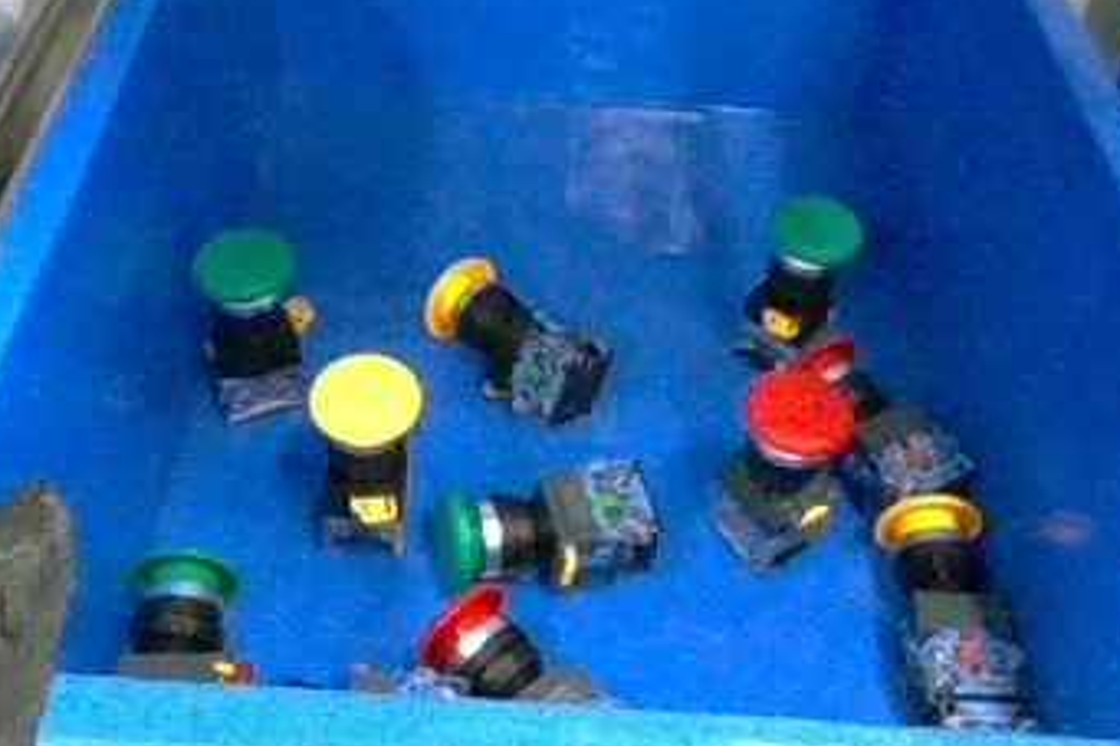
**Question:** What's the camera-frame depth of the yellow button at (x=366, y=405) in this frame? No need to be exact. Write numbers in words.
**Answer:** four hundred sixty-five millimetres

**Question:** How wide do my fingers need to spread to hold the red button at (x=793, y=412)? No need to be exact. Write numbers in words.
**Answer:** forty-one millimetres

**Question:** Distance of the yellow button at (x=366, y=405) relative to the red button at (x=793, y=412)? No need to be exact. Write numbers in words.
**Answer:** one hundred fifty-two millimetres

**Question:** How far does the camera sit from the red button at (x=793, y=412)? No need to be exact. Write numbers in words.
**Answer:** four hundred seventy millimetres

